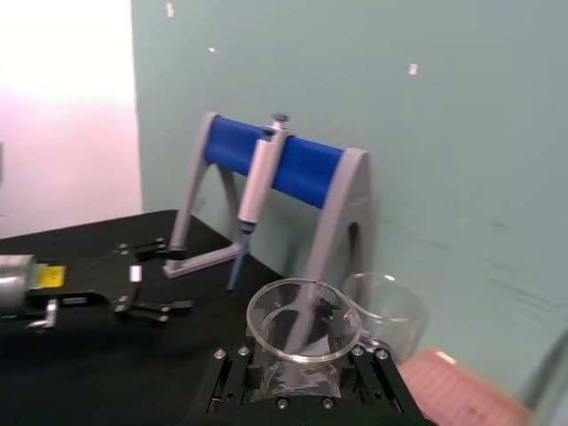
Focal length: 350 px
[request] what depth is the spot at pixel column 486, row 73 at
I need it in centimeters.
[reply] 33.5 cm from the camera.
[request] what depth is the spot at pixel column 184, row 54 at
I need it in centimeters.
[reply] 75.0 cm from the camera.
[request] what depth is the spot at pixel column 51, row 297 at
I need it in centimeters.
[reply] 32.6 cm from the camera.
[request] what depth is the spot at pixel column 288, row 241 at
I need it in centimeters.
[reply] 60.5 cm from the camera.
